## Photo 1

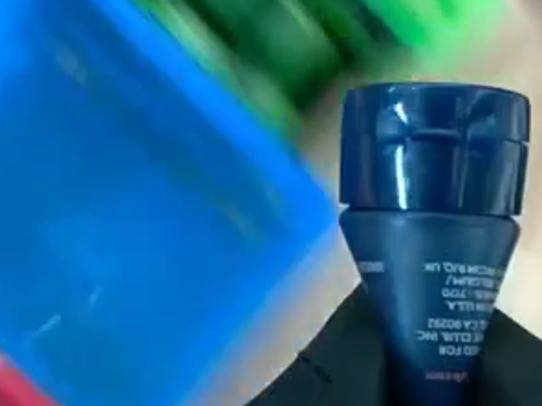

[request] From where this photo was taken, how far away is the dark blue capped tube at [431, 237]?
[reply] approx. 7.4 cm
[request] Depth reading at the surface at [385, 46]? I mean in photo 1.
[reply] approx. 30.3 cm
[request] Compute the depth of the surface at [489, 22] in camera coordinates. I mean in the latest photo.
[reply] approx. 44.6 cm
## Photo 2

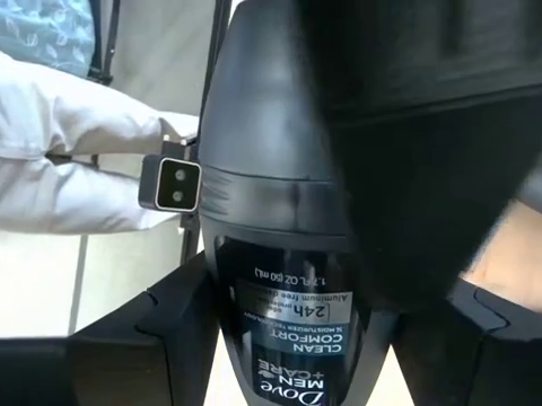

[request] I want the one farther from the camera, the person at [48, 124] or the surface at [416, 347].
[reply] the person at [48, 124]
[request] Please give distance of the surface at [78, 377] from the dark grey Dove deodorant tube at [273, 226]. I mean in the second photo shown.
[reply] approx. 3.8 cm
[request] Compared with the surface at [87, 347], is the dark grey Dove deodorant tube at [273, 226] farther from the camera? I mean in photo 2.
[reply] yes
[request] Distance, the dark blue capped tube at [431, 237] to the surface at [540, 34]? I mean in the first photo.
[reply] approx. 48.0 cm
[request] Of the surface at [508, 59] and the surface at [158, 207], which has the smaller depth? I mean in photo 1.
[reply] the surface at [158, 207]
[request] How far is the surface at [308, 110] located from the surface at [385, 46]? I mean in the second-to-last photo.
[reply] approx. 5.4 cm
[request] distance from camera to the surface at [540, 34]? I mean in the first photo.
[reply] approx. 47.9 cm
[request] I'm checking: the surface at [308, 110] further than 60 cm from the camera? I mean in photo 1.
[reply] no
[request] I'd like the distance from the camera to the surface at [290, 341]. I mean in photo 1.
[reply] approx. 25.4 cm
